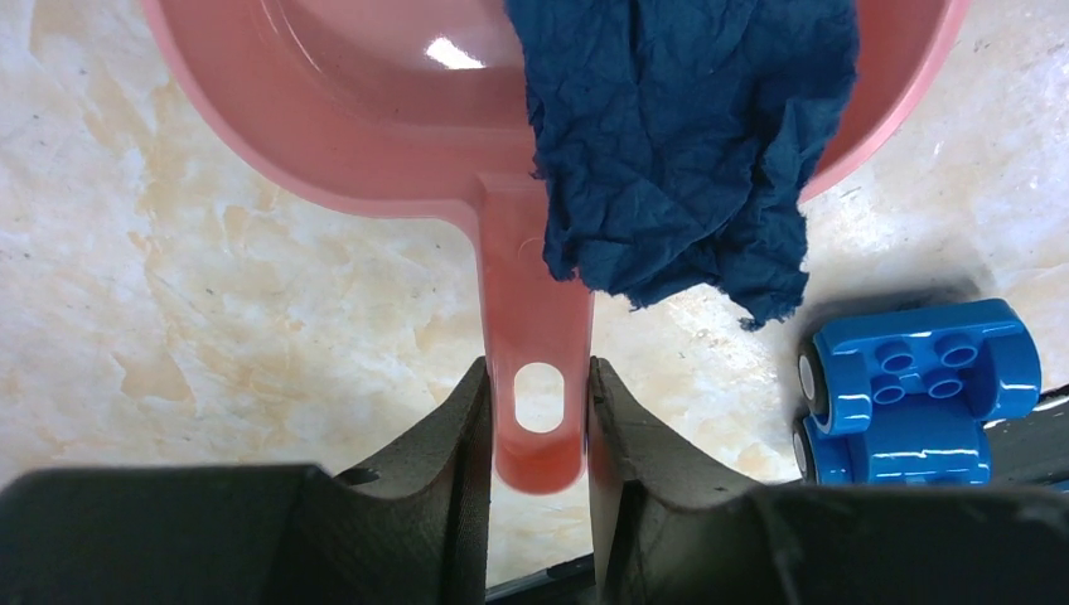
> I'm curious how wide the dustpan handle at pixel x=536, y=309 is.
2.4 cm
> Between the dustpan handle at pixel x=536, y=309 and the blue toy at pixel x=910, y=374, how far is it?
12.6 cm
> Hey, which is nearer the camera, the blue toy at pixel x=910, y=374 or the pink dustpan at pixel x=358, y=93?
The pink dustpan
